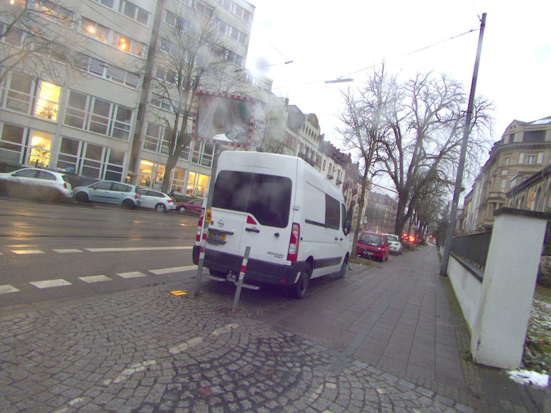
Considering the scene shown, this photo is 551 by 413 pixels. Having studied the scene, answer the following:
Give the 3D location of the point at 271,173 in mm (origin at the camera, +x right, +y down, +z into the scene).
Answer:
(-65, -538, 5899)

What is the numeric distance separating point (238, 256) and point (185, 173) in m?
34.4

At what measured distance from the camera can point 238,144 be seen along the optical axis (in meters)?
5.06

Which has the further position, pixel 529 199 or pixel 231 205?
pixel 529 199

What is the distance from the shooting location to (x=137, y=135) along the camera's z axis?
3587cm

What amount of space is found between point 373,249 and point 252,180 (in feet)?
43.6

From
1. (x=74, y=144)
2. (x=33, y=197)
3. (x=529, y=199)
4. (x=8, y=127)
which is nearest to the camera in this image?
(x=33, y=197)

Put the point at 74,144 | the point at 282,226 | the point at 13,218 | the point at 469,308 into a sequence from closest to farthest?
the point at 282,226, the point at 469,308, the point at 13,218, the point at 74,144

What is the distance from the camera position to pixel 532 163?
148 feet

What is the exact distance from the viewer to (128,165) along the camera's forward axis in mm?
31118

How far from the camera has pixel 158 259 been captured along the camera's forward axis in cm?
780

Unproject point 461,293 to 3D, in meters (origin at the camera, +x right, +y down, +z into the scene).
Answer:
(4.58, 2.06, 8.22)

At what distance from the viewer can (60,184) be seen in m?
18.2

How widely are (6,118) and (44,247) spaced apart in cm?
2532

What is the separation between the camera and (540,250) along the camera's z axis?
3.97 meters

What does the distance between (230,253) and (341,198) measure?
370cm

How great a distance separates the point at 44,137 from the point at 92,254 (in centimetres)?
2749

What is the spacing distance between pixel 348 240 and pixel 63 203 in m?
14.6

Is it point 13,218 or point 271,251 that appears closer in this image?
point 271,251

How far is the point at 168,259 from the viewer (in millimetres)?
8022

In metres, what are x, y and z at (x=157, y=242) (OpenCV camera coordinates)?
(-3.52, 1.02, 10.18)

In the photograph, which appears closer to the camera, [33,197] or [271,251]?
[271,251]

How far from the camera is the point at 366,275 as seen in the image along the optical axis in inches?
435
